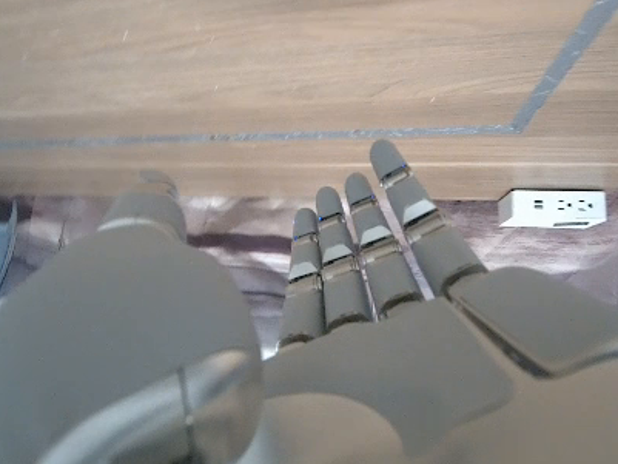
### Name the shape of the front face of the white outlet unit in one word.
Rectangular

### Now determine: point (507, 171) or point (527, 74), which is farther from the camera?
Point (507, 171) is the farther one.

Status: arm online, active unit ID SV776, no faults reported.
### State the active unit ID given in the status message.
The active unit ID is SV776.

### Camera distance of point (268, 128)?
It's 43.8 centimetres away.

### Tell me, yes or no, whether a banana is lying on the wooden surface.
No, there isn't one.

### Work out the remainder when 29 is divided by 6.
The remainder is 5.

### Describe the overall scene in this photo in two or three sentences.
A grey robotic hand with jointed fingers reaches toward the edge of a wood-grain surface marked with strips of grey tape. A white outlet unit is at the edge of the surface on the right. Below the edge, a blurry patterned floor is visible.

### please estimate depth for the white power strip located at (552, 205)
Roughly 54.2 centimetres from the viewpoint.

